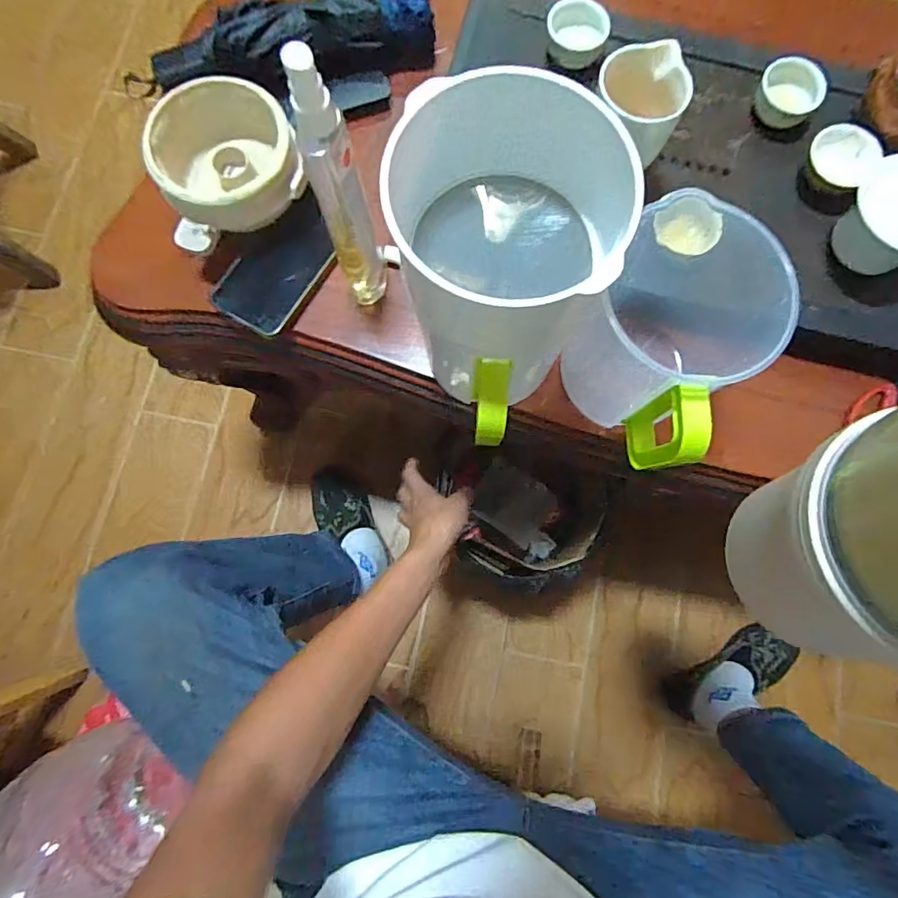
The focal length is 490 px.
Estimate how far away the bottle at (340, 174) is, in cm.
36.9
